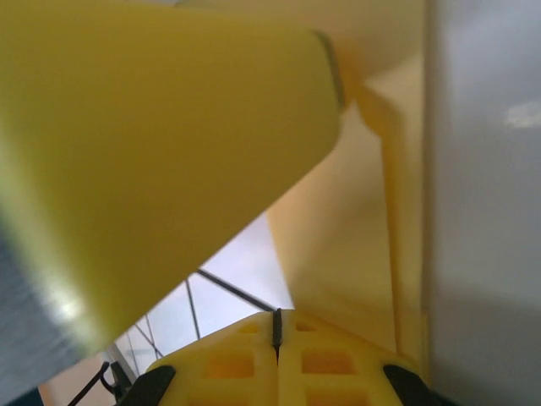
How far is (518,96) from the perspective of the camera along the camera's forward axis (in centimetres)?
4.6

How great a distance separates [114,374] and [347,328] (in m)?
0.505

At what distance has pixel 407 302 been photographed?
0.225 feet

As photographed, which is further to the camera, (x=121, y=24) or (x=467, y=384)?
(x=467, y=384)

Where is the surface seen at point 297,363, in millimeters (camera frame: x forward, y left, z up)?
(64, -5, -30)

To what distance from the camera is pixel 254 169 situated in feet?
0.123

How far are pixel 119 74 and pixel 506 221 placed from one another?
0.056 m

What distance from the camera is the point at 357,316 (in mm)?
81

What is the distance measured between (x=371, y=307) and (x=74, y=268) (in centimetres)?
6.4

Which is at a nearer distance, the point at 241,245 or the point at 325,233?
the point at 325,233

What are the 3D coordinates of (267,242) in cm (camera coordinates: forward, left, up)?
(10.3, 0.1, -1.1)

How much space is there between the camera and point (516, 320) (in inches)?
2.11

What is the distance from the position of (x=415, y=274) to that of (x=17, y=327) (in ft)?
0.207

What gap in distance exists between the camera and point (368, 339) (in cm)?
8.0

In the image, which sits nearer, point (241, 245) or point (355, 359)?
point (355, 359)

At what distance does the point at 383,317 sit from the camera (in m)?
0.074

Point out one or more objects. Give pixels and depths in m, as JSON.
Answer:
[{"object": "paper", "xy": [355, 220], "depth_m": 0.073}]

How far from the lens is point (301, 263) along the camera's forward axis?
0.092m
